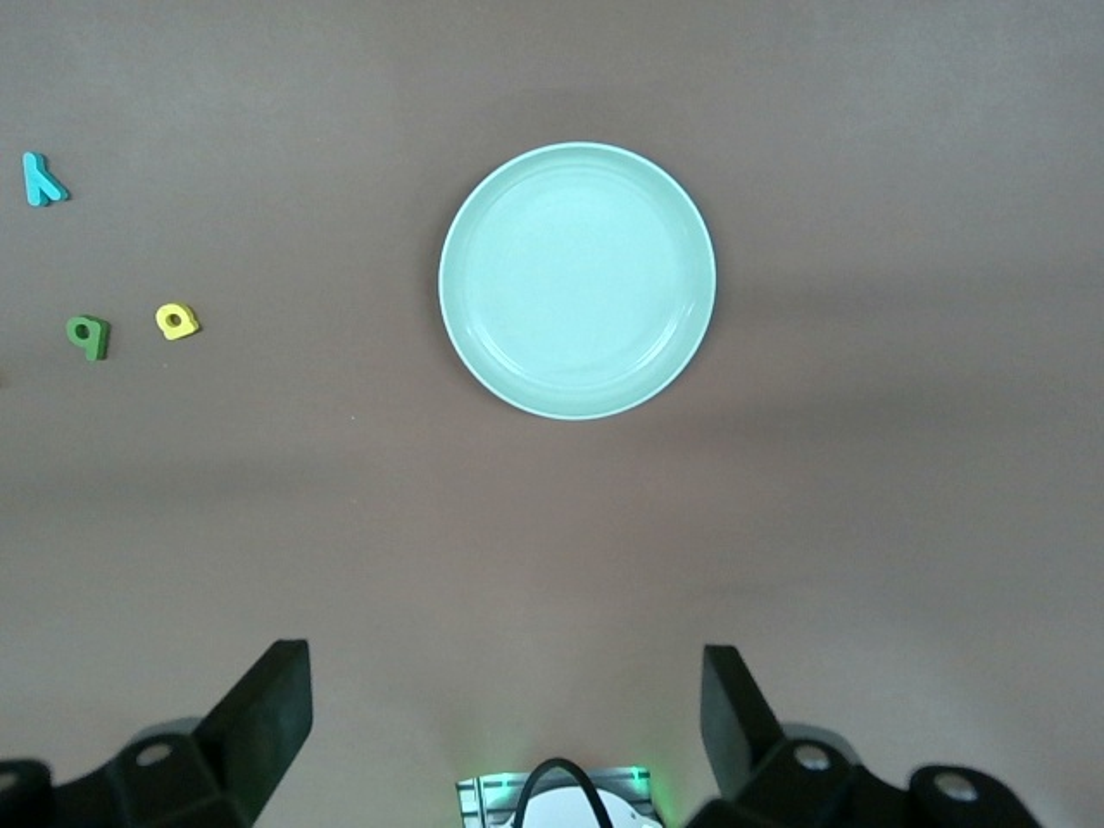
[request] the blue plate at (580, 268) broader than 100mm
[reply] Yes.
[request] the depth at the blue plate at (580, 268)? Use a full sentence.
[reply] Relative to the camera, the blue plate at (580, 268) sits at a depth of 493mm.
